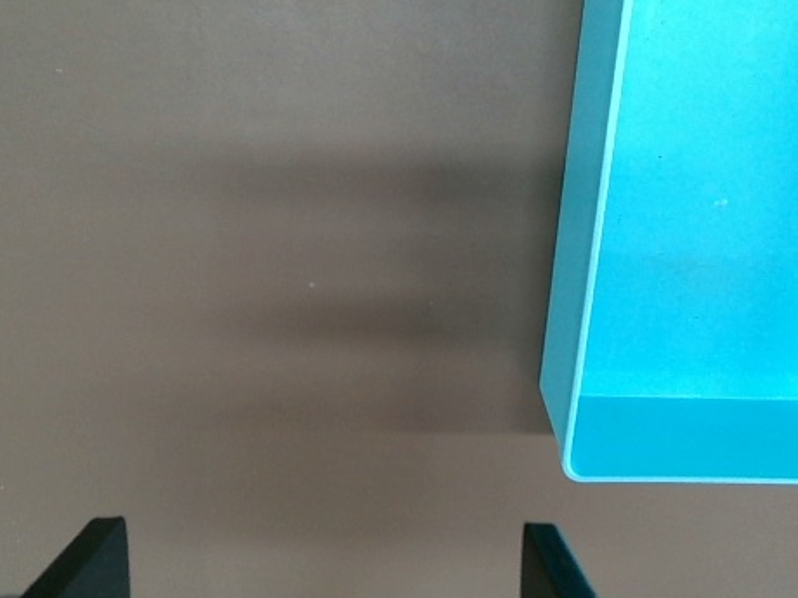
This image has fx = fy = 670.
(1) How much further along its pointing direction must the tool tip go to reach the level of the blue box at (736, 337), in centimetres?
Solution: The blue box at (736, 337) is 33.7 centimetres ahead.
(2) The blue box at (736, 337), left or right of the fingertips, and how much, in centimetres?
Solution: About 28.5 centimetres to the right.
